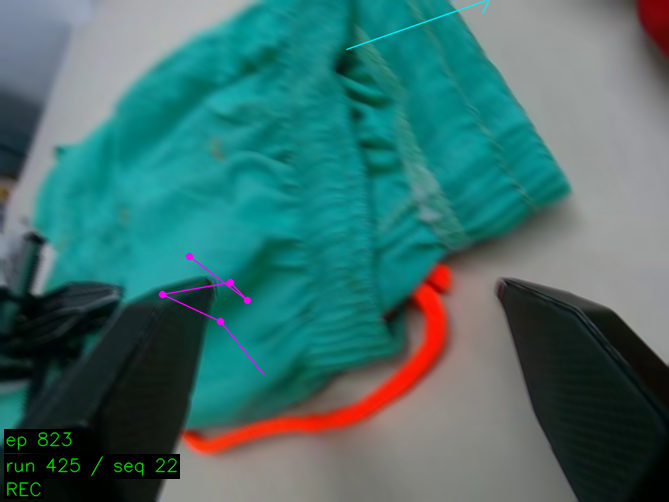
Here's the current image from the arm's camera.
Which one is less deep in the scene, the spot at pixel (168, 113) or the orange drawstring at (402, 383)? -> orange drawstring at (402, 383)
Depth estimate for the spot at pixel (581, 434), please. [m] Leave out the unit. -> 0.07
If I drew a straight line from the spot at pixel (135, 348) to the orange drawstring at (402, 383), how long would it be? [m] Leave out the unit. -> 0.07
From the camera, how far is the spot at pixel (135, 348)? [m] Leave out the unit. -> 0.06
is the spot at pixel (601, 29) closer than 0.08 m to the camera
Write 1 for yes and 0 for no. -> 0
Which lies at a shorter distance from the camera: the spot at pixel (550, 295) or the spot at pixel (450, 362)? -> spot at pixel (550, 295)
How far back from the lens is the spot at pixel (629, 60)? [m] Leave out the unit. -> 0.10
